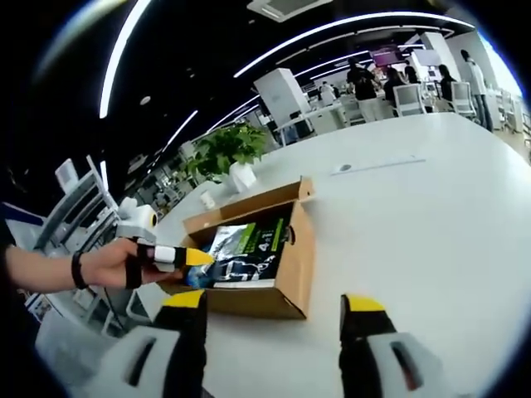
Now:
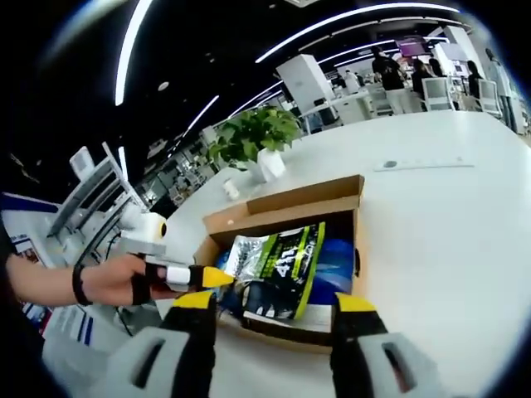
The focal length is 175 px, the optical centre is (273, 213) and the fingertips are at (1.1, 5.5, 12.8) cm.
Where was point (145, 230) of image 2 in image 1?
[139, 218]
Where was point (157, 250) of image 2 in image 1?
[148, 236]
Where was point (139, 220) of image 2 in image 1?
[134, 211]
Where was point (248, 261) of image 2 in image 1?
[223, 247]
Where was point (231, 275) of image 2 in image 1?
[210, 255]
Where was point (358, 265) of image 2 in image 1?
[292, 238]
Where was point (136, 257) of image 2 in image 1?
[130, 240]
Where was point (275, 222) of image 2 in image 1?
[238, 217]
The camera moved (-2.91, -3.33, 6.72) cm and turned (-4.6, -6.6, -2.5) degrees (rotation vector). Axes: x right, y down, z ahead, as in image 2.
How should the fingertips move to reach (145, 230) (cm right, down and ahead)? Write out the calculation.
In image 1: (139, 218)
Lens distortion: too large to triangulate
Estimated depth ≈ 19.6 cm
Right of the camera ≈ -17.9 cm
Down from the camera ≈ 2.3 cm
From the fingertips = (right, down, depth) - fingertips = (-17.9, 2.3, 19.6) - (1.1, 5.5, 12.8) = (-19.0, -3.2, 6.8) cm
Between the fingers? no
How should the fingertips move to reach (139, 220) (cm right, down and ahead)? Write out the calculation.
In image 1: (134, 211)
Lens distortion: too large to triangulate
Estimated depth ≈ 19.5 cm
Right of the camera ≈ -19.0 cm
Down from the camera ≈ 1.0 cm
From the fingertips = (right, down, depth) - fingertips = (-19.0, 1.0, 19.5) - (1.1, 5.5, 12.8) = (-20.1, -4.5, 6.7) cm
Between the fingers? no
